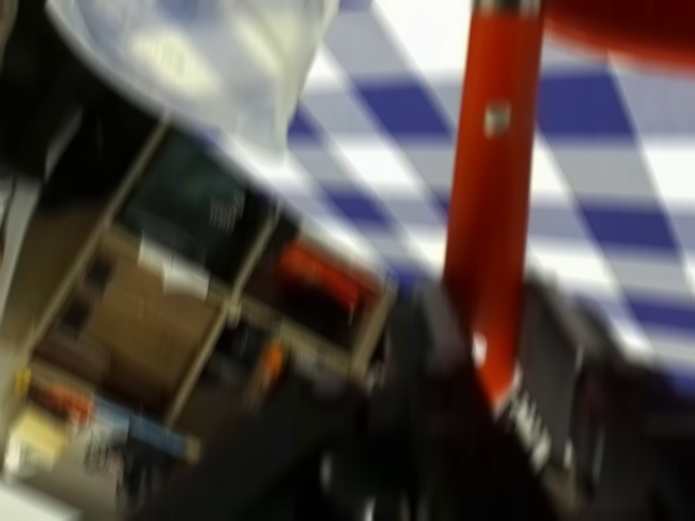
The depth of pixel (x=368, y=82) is 0.35 m.
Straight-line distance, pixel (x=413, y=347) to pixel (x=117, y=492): 2.18 m.
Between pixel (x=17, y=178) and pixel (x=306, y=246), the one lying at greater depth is pixel (x=306, y=246).
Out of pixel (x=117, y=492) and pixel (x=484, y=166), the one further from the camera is pixel (x=117, y=492).
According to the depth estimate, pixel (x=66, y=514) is 2.12 m from the camera.
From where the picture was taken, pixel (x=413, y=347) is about 0.14 m away.
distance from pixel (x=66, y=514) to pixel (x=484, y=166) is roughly 2.24 m
